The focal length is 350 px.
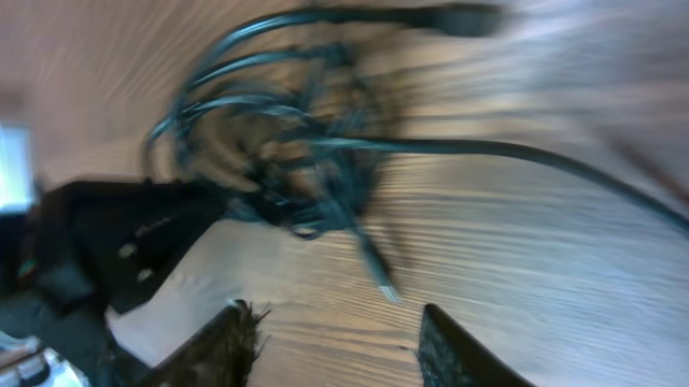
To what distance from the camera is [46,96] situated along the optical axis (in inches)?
20.08

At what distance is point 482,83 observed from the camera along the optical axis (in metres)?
0.142

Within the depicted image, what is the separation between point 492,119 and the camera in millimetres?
144

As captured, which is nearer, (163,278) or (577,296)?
(577,296)

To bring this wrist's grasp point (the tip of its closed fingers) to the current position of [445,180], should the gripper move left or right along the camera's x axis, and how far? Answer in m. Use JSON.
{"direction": "right", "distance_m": 0.050}

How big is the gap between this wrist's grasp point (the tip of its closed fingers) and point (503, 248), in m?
0.100

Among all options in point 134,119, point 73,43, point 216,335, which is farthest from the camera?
point 73,43

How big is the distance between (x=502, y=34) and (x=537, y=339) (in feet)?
0.456

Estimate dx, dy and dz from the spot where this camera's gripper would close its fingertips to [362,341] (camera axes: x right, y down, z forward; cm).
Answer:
(1.5, 7.3, 15.5)

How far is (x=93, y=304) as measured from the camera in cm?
16.9

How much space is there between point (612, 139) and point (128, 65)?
365 mm

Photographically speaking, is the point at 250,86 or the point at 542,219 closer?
the point at 542,219

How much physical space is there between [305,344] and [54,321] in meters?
0.192

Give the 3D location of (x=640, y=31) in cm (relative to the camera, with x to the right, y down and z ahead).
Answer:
(9.4, -5.0, 10.8)

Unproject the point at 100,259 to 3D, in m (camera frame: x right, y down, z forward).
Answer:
(-0.119, 0.034, 0.171)

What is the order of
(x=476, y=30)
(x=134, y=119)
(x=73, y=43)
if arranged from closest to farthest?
(x=476, y=30), (x=134, y=119), (x=73, y=43)

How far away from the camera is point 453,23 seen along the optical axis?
0.140 meters

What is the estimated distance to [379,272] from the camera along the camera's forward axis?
214mm

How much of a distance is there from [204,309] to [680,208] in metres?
0.430

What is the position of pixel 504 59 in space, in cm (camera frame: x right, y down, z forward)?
(6.3, -5.1, 13.4)

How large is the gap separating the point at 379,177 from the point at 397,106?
40 millimetres

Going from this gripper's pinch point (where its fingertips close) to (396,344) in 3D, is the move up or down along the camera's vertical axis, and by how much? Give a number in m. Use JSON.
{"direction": "down", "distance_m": 0.066}

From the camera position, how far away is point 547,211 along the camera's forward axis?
0.143 metres

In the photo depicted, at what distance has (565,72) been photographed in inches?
4.86

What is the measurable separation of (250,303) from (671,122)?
32.5 centimetres

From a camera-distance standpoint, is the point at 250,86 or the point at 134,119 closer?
the point at 250,86

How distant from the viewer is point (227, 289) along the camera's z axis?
1.169 ft
